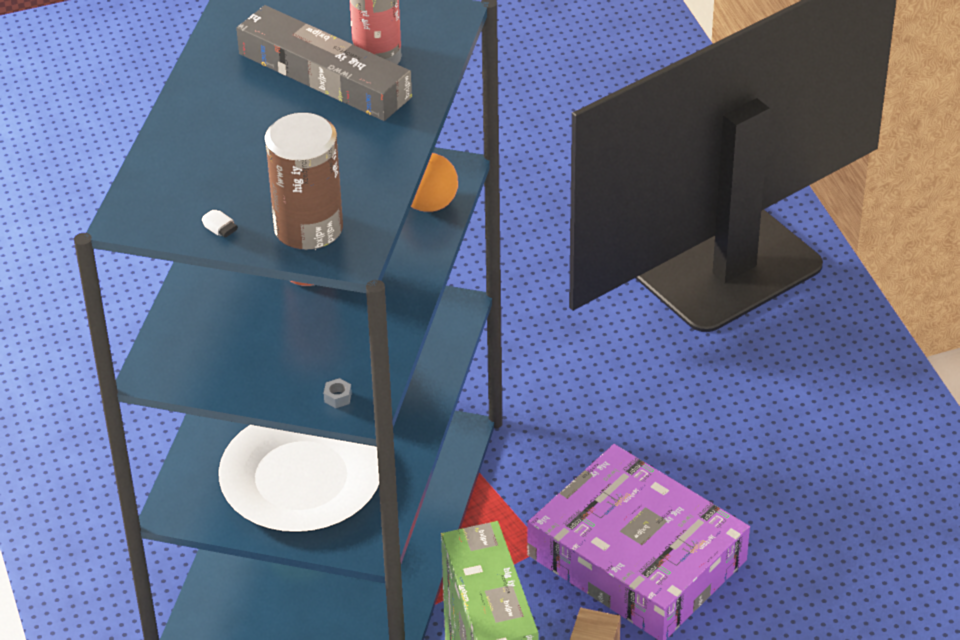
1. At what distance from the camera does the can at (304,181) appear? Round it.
2.3 m
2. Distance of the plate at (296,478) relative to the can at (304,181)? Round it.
0.5 m
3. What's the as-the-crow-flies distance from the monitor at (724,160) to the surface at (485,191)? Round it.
0.4 m
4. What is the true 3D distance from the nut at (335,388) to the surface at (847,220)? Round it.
1.6 m
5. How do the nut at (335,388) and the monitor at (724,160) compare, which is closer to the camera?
the nut
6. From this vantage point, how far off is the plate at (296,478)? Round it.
2.8 m
